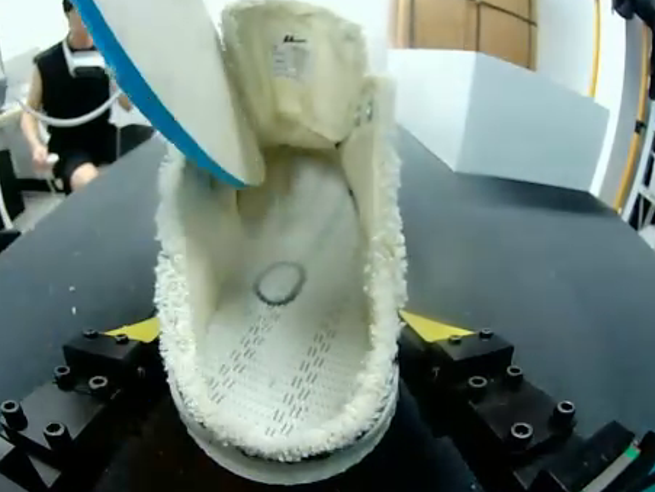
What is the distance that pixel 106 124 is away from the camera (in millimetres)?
968

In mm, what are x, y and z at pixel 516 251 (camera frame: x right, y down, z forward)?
(143, 9, 202)

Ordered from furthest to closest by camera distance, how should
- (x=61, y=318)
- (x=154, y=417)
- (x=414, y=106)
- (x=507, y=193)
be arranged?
1. (x=414, y=106)
2. (x=507, y=193)
3. (x=61, y=318)
4. (x=154, y=417)

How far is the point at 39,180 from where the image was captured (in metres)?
1.44

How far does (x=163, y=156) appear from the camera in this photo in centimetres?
29.5

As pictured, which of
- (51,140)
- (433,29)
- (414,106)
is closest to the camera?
(414,106)

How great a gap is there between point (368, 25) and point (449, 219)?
54.26 inches

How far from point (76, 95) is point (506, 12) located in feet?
6.46

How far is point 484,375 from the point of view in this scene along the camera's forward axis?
72mm

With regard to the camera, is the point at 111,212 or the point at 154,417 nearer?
the point at 154,417

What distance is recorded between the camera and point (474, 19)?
1044mm

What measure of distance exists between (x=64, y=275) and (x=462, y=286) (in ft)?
0.76

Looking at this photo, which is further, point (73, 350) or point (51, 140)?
point (51, 140)

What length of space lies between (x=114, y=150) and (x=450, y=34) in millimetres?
1628

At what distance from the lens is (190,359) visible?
73 mm

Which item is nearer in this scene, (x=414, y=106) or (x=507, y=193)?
(x=507, y=193)

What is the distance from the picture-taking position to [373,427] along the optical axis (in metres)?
0.07

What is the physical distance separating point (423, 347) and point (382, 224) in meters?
0.04

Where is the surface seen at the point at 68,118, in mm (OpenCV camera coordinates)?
(-962, -455, 774)

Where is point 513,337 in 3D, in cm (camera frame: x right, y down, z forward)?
(9.7, 5.0, 13.4)

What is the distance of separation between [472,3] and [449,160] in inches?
52.72

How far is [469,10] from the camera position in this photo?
102.3 centimetres

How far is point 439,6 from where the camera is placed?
1.02 meters
